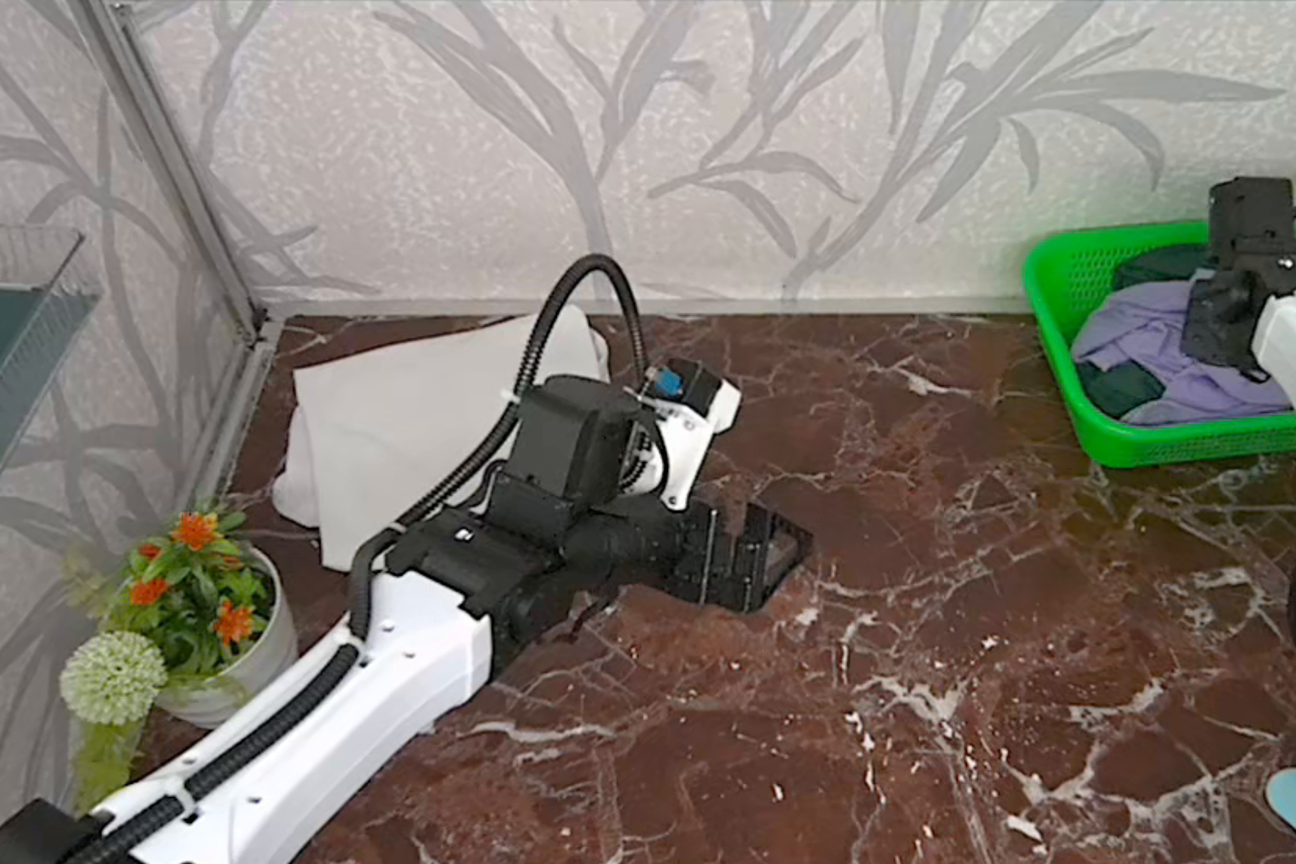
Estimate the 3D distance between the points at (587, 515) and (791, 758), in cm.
35.1
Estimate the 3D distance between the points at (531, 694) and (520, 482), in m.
0.382
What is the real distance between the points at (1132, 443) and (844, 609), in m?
0.307
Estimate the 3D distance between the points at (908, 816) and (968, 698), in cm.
11.5
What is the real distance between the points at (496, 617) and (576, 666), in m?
0.420
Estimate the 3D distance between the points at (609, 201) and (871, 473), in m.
0.387
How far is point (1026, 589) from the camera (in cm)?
102.4
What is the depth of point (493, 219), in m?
1.202
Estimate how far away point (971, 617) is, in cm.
100.7
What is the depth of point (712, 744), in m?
0.934
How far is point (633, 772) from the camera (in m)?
0.911
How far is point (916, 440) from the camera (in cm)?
113.3
